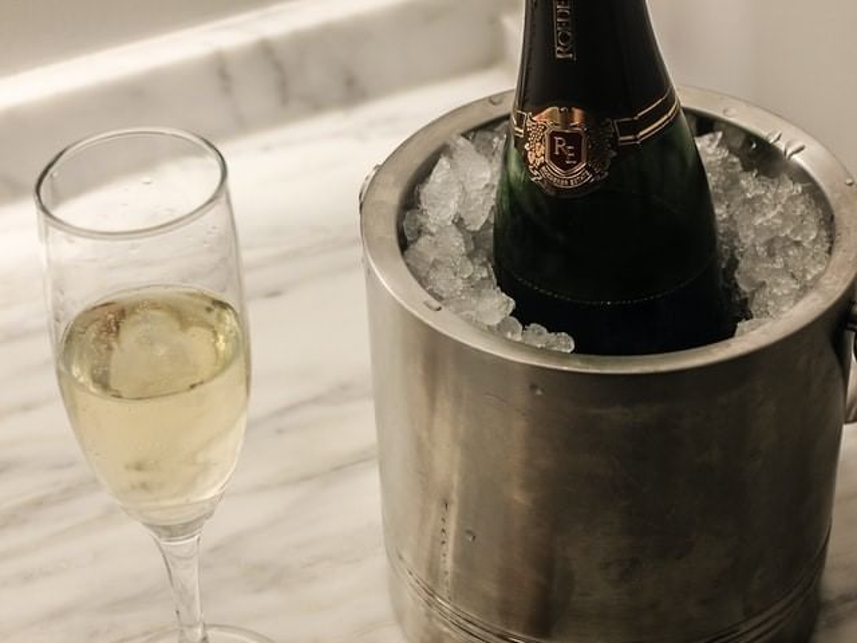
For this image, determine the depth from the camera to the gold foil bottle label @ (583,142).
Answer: about 83.2 cm
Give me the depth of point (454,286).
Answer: about 81.4 cm
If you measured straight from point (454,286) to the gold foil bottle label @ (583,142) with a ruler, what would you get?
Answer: about 7.4 cm
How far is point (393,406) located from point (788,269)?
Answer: about 15.3 cm
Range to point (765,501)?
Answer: about 79.0 cm
